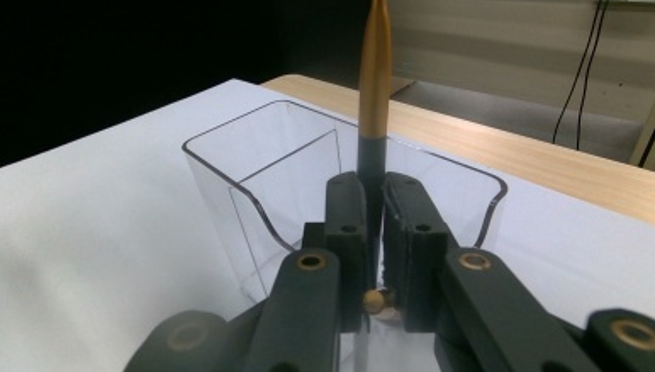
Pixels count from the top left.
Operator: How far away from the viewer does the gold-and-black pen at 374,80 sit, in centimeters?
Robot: about 9.1 centimeters
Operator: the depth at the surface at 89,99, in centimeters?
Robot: about 69.9 centimeters
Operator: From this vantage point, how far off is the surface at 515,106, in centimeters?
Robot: about 137.2 centimeters
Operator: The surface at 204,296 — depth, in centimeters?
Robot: about 22.4 centimeters
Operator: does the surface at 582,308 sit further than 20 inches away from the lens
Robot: no
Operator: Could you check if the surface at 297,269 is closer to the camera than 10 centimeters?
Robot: yes
